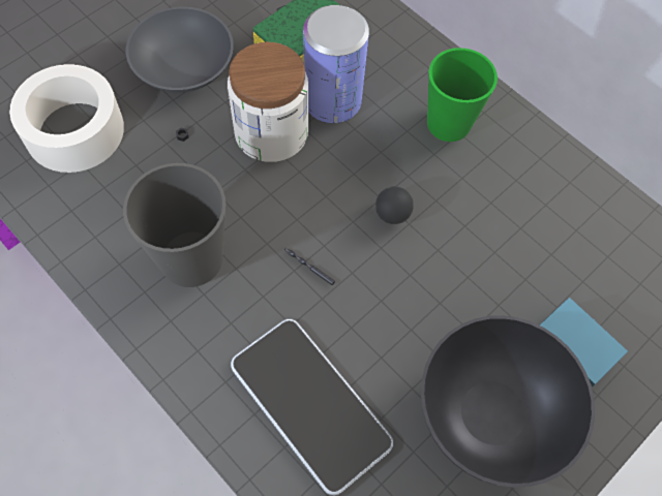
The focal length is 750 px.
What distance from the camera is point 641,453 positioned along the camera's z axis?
1.489 metres

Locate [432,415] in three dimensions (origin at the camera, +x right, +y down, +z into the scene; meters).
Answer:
(0.092, 0.151, 0.675)

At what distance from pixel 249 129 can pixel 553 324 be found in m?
0.359

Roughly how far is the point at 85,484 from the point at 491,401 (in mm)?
1002

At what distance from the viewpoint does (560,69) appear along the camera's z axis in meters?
1.124

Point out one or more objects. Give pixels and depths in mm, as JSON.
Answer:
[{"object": "jar", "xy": [269, 101], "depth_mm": 725}, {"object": "cup", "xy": [179, 221], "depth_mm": 757}, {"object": "block", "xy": [584, 339], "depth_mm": 713}]

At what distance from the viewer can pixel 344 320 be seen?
2.438 feet

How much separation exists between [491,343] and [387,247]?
0.488 ft

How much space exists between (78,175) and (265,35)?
0.260 m

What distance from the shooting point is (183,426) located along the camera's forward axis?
69.3cm

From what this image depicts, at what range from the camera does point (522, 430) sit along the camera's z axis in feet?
2.285

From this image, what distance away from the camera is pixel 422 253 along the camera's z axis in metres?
0.778

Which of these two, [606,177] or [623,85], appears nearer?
[606,177]

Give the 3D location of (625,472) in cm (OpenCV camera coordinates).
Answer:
(57.8, 44.2, 147.1)

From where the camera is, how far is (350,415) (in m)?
0.693

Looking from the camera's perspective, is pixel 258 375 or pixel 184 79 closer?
pixel 258 375

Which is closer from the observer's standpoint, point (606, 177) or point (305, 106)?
point (305, 106)

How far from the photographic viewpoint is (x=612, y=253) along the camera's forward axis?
2.575 ft
